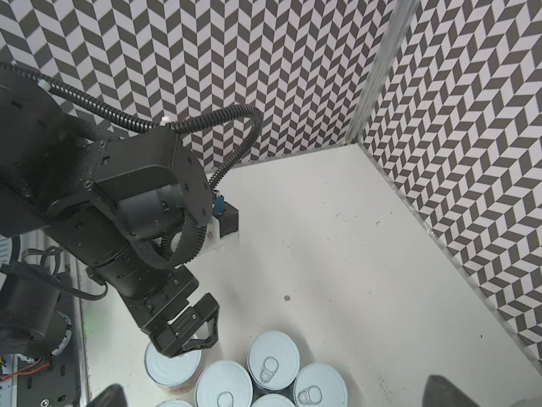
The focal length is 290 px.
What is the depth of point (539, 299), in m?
0.508
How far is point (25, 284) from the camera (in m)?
0.338
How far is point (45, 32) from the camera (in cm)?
41.9
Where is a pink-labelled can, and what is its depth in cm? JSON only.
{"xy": [173, 372], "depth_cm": 37.5}
